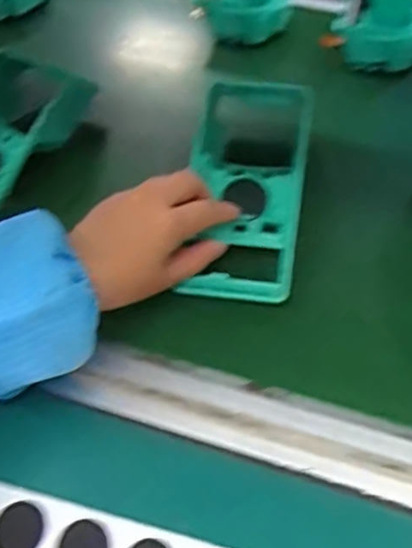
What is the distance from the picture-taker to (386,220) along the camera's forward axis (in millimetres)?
475

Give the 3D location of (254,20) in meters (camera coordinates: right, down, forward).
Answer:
(0.046, -0.238, 0.568)

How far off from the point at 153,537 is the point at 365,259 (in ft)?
0.804

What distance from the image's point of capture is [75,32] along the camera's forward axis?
0.680 metres

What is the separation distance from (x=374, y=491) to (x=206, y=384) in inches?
4.65

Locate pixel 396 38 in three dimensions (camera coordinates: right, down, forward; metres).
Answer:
(0.170, -0.211, 0.537)

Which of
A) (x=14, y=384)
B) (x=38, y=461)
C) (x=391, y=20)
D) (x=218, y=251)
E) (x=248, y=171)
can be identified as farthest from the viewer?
(x=391, y=20)

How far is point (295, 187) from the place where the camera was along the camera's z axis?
44.3 centimetres

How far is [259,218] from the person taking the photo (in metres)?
0.443

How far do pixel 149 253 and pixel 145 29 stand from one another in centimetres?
43.3

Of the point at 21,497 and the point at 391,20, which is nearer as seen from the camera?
the point at 21,497

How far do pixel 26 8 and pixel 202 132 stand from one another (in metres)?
0.299

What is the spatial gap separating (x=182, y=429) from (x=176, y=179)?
159 millimetres

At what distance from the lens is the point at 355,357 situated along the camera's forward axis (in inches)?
17.57

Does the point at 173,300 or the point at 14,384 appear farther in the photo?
the point at 173,300

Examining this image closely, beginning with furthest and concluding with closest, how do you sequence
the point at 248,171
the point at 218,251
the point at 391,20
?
the point at 391,20, the point at 248,171, the point at 218,251

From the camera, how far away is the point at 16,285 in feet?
1.103

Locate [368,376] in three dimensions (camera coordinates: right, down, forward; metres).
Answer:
(0.119, 0.075, 0.447)

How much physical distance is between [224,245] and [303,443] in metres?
0.143

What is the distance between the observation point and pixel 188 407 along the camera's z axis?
38.1 cm

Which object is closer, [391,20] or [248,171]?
[248,171]

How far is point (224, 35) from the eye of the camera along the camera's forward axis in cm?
57.0

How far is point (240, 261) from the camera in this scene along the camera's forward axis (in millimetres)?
449
